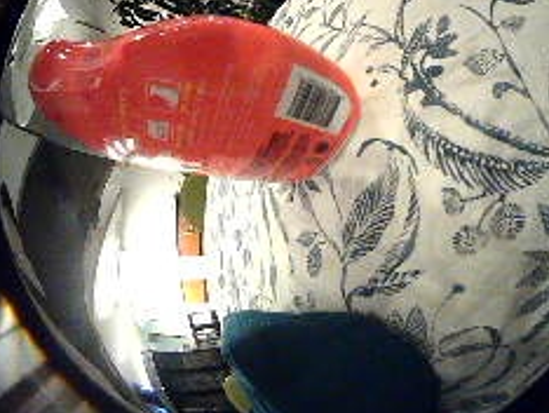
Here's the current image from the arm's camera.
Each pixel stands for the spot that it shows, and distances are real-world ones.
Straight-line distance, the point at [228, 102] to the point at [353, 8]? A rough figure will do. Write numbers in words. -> sixteen centimetres
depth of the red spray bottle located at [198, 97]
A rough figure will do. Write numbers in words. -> six centimetres
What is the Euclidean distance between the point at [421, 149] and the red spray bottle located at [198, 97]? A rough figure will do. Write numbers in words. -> eleven centimetres
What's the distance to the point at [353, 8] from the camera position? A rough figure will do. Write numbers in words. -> eight centimetres
